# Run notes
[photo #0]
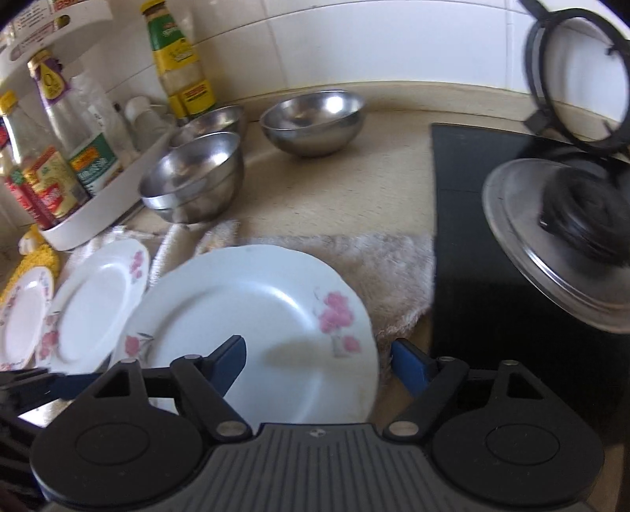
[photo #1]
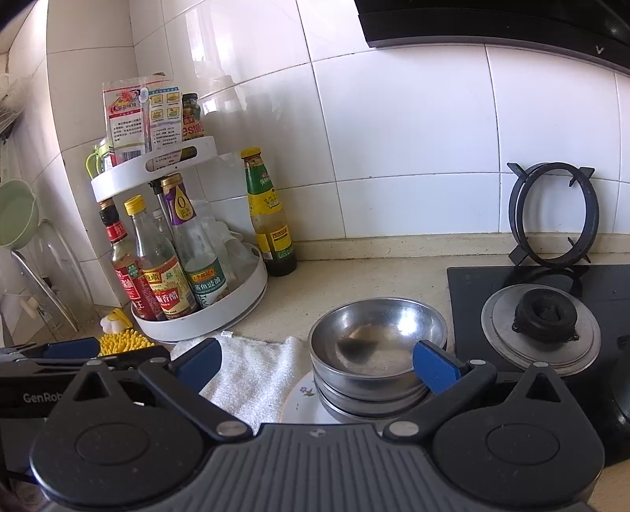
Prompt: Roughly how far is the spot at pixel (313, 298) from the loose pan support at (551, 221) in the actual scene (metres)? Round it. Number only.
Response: 0.53

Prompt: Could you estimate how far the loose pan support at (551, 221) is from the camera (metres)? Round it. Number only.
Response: 0.47

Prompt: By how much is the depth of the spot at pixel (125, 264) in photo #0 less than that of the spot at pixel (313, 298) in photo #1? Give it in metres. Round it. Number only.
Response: 0.28

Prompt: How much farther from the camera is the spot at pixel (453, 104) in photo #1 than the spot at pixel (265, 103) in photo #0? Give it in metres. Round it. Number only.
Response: 0.06

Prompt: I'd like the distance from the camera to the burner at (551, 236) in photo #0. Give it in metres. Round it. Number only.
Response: 0.16

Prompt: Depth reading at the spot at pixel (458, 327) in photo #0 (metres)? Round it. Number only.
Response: 0.15

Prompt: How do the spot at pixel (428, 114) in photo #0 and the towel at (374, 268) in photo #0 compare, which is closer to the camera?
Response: towel at (374, 268) in photo #0

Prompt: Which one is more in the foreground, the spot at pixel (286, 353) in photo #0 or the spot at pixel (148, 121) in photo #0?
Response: spot at pixel (286, 353) in photo #0

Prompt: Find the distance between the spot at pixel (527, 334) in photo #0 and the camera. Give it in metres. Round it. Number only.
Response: 0.14

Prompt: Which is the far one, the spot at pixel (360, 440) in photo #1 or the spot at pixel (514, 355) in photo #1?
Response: spot at pixel (514, 355) in photo #1

